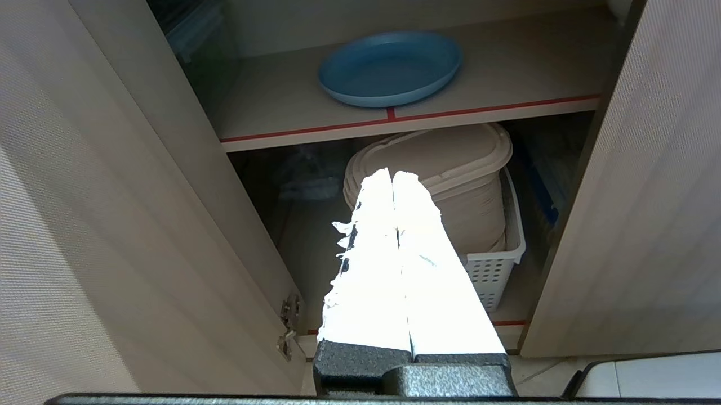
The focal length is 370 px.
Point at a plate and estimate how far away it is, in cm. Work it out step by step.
Pixel: (391, 67)
Opposite edges: (318, 79), (463, 60)
Apparent span = √((463 − 318)² + (79 − 60)²) = 146 px
Physical span ≈ 19.5 cm
Depth = focal length × physical span ÷ apparent span = 370 × 19.5 ÷ 146 = 49.4 cm
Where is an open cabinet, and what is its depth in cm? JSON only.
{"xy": [113, 185], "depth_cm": 29.1}
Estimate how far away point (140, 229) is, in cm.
31.8
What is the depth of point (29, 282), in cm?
23.0
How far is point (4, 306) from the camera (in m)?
0.219
